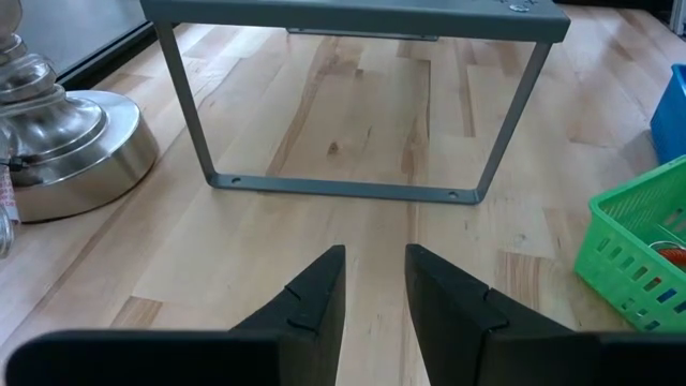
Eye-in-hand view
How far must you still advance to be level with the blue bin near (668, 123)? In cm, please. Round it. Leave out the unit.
21

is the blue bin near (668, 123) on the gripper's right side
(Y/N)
Y.

